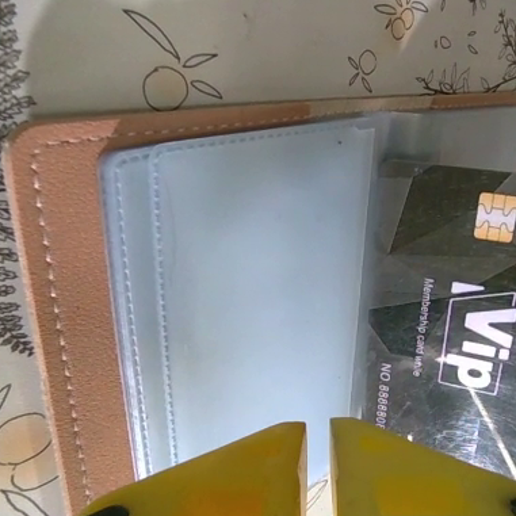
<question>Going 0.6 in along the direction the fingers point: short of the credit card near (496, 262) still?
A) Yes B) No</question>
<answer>A)</answer>
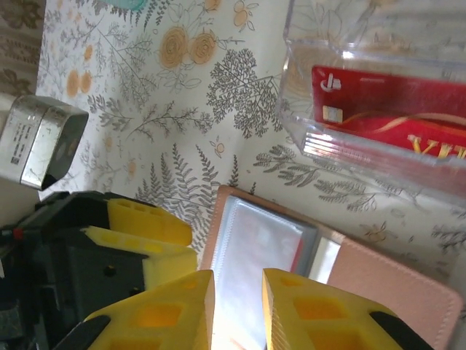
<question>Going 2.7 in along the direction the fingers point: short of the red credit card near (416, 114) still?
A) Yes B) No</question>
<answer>B)</answer>
